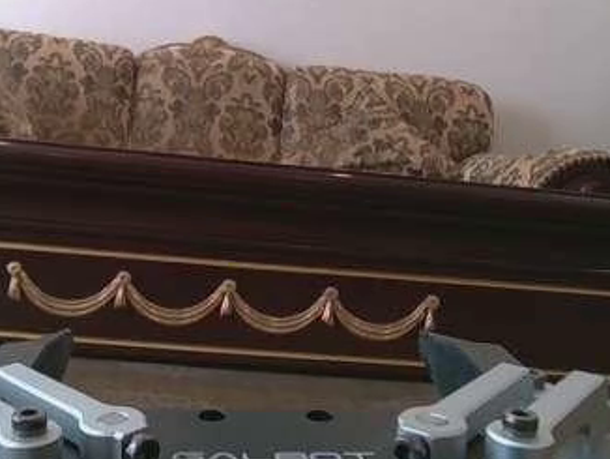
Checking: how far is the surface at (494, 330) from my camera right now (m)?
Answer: Roughly 0.82 m.
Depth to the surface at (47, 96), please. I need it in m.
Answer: Roughly 2.32 m.
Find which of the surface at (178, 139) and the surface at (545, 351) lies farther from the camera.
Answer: The surface at (178, 139).
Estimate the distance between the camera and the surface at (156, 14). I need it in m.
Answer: Roughly 2.69 m.
